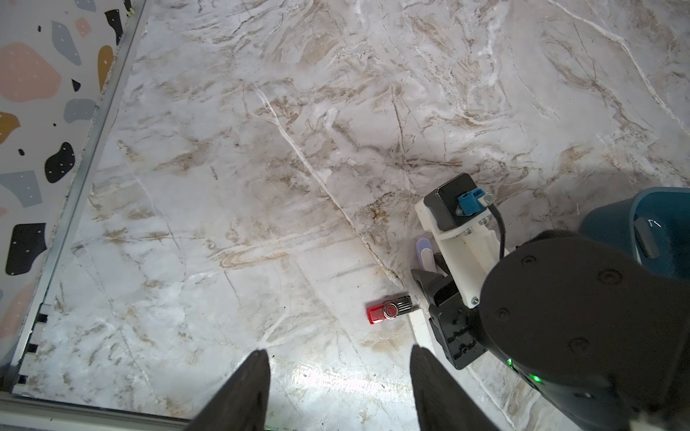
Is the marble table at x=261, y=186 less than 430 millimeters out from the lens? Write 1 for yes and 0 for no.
1

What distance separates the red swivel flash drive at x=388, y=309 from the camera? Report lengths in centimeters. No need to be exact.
28 centimeters

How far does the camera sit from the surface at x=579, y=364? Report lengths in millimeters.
83 millimeters

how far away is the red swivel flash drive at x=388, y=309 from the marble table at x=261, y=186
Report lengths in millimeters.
203 millimeters

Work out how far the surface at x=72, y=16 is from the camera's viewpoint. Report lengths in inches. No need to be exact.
11 inches

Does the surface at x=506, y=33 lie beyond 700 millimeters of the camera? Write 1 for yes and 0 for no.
0

